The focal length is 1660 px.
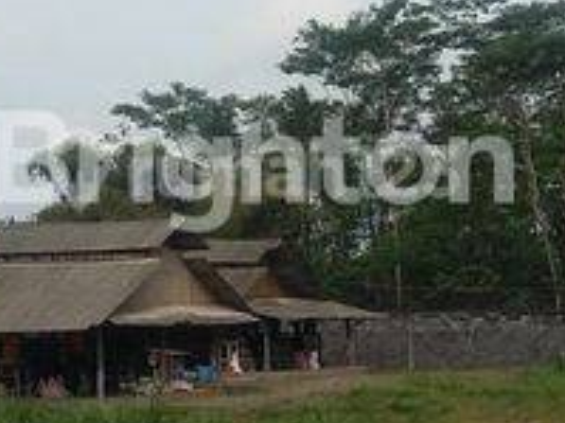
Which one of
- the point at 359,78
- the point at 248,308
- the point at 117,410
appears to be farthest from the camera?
the point at 359,78

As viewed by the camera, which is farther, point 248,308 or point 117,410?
point 248,308

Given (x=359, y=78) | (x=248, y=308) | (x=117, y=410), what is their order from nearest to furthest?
(x=117, y=410)
(x=248, y=308)
(x=359, y=78)

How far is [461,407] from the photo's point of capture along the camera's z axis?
31.1 meters

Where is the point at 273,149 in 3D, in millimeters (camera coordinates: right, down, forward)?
(-291, -2102, 55875)

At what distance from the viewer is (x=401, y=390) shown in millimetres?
33523

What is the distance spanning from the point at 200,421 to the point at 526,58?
22104 mm

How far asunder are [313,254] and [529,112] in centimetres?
945

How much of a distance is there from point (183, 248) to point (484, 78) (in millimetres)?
11089

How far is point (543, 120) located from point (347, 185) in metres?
7.66

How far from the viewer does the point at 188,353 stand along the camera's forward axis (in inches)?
1686

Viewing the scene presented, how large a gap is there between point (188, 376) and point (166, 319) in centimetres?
155

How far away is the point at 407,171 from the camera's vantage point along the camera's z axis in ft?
172

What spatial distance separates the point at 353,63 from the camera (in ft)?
174

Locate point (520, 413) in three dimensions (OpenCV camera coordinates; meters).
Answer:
(4.36, 3.68, 30.62)

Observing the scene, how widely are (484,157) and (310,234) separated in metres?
7.60

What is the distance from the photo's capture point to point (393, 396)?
1272 inches

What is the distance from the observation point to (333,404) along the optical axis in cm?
3156

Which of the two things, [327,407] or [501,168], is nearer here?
[327,407]

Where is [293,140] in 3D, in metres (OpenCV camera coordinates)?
(0.37, -2.33, 54.57)

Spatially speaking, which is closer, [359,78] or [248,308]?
[248,308]

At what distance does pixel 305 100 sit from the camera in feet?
177

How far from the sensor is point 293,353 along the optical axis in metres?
48.2
